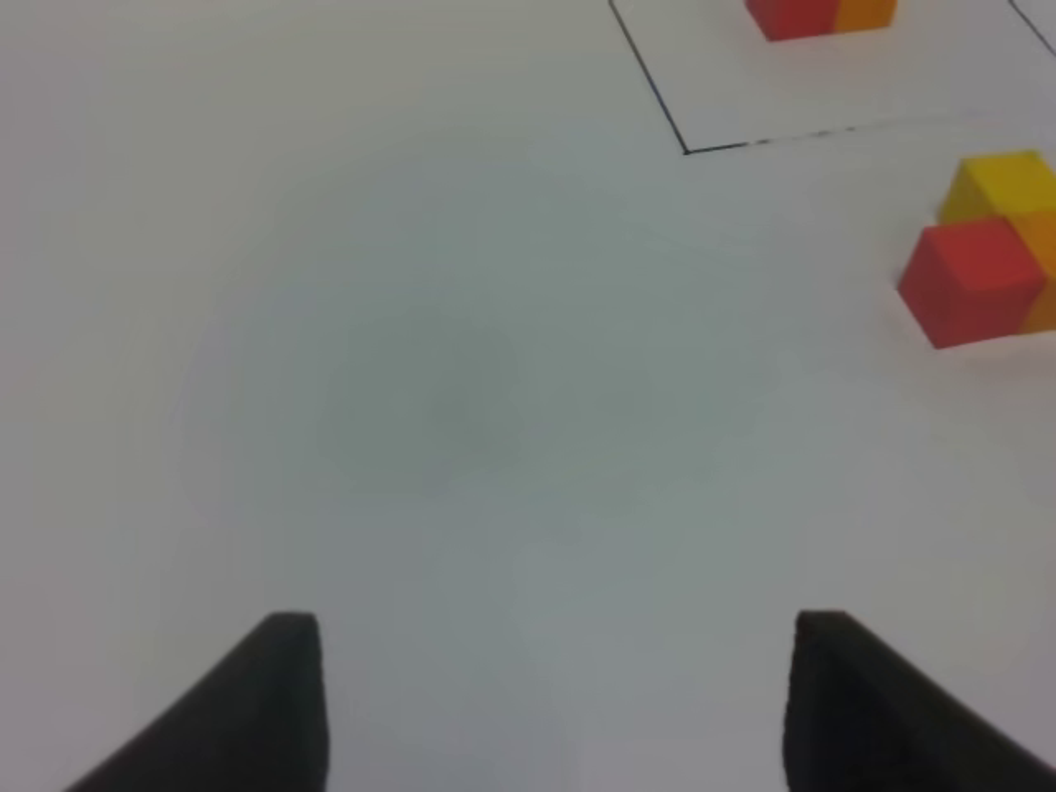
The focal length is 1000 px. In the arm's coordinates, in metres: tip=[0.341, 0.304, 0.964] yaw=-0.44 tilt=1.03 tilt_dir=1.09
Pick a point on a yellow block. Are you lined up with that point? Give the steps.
Yellow block: at (1013, 182)
Going straight down, the gripper lands: below the image
Gap right in the image ~ 0.234 m
Gap up in the image ~ 0.306 m
Image right, in the arm's axes = (cos(yaw), sin(yaw)) = (cos(-0.44), sin(-0.44)) = (0.905, -0.426)
Image up, in the arm's axes = (-sin(yaw), cos(yaw)) = (0.426, 0.905)
Move = gap right * image right + gap up * image up = 0.234 * (0.905, -0.426) + 0.306 * (0.426, 0.905) = (0.342, 0.177) m
New position = tip + move = (0.341, 0.304) + (0.342, 0.177) = (0.683, 0.481) m
Length of the move = sqrt(0.342**2 + 0.177**2) = 0.385 m
Lined up (within 0.02 m)? 0.385 >= 0.02, so no
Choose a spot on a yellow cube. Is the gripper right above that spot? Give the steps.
Yellow cube: at (1032, 223)
Going straight down, the gripper lands: below the image
Gap right in the image ~ 0.235 m
Gap up in the image ~ 0.279 m
Image right, in the arm's axes = (cos(yaw), sin(yaw)) = (cos(-0.44), sin(-0.44)) = (0.905, -0.426)
Image up, in the arm's axes = (-sin(yaw), cos(yaw)) = (0.426, 0.905)
Move = gap right * image right + gap up * image up = 0.235 * (0.905, -0.426) + 0.279 * (0.426, 0.905) = (0.332, 0.152) m
New position = tip + move = (0.341, 0.304) + (0.332, 0.152) = (0.673, 0.456) m
Length of the move = sqrt(0.332**2 + 0.152**2) = 0.365 m
Lined up (within 0.02 m)? 0.365 >= 0.02, so no
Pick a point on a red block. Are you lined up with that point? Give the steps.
Red block: at (974, 279)
Going straight down, the gripper lands: below the image
Gap right in the image ~ 0.201 m
Gap up in the image ~ 0.247 m
Image right, in the arm's axes = (cos(yaw), sin(yaw)) = (cos(-0.44), sin(-0.44)) = (0.905, -0.426)
Image up, in the arm's axes = (-sin(yaw), cos(yaw)) = (0.426, 0.905)
Move = gap right * image right + gap up * image up = 0.201 * (0.905, -0.426) + 0.247 * (0.426, 0.905) = (0.287, 0.138) m
New position = tip + move = (0.341, 0.304) + (0.287, 0.138) = (0.628, 0.442) m
Length of the move = sqrt(0.287**2 + 0.138**2) = 0.318 m
Lined up (within 0.02 m)? 0.318 >= 0.02, so no
